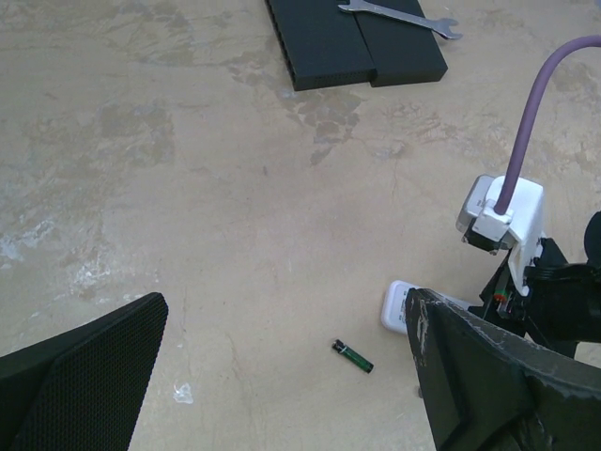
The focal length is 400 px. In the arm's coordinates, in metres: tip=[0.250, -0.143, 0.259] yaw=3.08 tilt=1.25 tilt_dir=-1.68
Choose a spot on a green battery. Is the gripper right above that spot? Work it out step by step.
Green battery: at (352, 357)
Spot straight below the gripper: (257, 358)
Error right in the picture: about 0.089 m
Error up in the picture: about 0.001 m
Picture right, in the arm's axes = (cos(yaw), sin(yaw)) = (cos(3.08), sin(3.08)) = (-0.998, 0.062)
Picture up, in the arm's axes = (-sin(yaw), cos(yaw)) = (-0.062, -0.998)
Move = error right * picture right + error up * picture up = 0.089 * (-0.998, 0.062) + 0.001 * (-0.062, -0.998) = (-0.089, 0.005) m
New position = tip + move = (0.250, -0.143) + (-0.089, 0.005) = (0.161, -0.138) m
Length of the move = sqrt((-0.089)^2 + 0.005^2) = 0.089 m
Lined up (within 0.02 m)? 0.089 >= 0.02, so no
